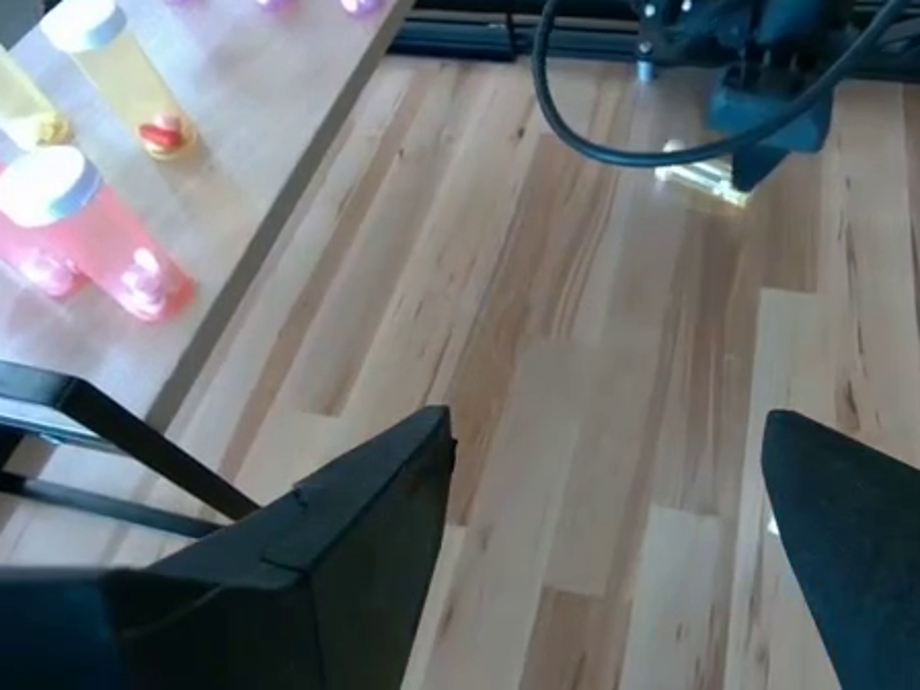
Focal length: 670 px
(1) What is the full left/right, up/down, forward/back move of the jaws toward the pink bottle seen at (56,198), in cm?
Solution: 15.9cm left, 2.5cm up and 9.7cm forward
